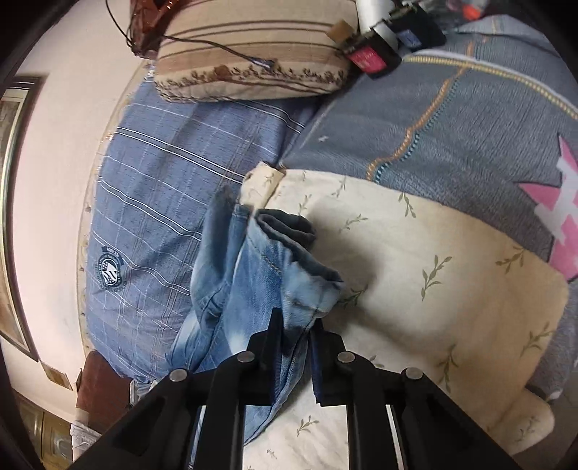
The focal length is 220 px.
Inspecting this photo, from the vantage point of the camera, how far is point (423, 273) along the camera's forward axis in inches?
4.54

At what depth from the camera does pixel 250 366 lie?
74mm

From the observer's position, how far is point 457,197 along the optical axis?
4.25 inches

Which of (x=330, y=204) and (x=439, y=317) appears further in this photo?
(x=330, y=204)

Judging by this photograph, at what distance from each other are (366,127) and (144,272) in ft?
1.91

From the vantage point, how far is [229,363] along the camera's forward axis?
0.07 meters

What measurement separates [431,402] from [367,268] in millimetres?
106

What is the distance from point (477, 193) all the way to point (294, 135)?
379 millimetres

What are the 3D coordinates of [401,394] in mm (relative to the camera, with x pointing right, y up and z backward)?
(39, -50, -60)

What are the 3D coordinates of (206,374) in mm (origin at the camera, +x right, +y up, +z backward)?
(-33, -46, -71)

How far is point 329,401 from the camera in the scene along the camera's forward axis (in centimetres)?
6.6

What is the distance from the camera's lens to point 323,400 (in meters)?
0.07

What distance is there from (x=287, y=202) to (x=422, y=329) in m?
0.21

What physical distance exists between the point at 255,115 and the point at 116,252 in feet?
1.65

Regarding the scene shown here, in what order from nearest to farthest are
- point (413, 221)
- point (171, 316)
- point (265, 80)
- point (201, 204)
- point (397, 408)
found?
point (397, 408) < point (413, 221) < point (265, 80) < point (201, 204) < point (171, 316)

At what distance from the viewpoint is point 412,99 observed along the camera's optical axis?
0.16m

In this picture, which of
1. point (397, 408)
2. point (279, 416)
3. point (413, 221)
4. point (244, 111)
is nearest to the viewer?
point (397, 408)

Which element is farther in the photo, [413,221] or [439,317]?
[413,221]

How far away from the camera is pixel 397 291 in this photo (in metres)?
0.13

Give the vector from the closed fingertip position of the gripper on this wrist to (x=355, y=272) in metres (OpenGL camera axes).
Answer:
(0.045, 0.023, -0.027)

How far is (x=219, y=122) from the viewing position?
384mm

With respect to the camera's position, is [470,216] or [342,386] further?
[470,216]

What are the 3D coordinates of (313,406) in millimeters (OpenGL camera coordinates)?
(16, -115, -137)

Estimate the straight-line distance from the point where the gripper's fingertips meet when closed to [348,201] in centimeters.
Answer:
10.9

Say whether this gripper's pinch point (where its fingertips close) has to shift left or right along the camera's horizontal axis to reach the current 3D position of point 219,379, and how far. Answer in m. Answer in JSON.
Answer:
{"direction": "left", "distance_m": 0.026}

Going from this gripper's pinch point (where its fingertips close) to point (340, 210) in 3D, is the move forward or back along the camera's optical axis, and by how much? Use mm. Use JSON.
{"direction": "forward", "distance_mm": 59}

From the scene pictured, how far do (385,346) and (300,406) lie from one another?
0.279 feet
